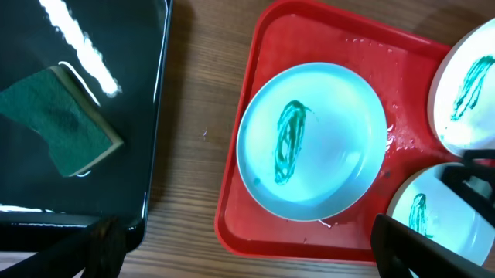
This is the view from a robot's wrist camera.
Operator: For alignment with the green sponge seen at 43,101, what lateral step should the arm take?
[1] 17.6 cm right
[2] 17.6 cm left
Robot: 2
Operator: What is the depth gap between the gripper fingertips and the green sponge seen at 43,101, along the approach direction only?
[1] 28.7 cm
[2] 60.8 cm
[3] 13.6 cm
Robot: 3
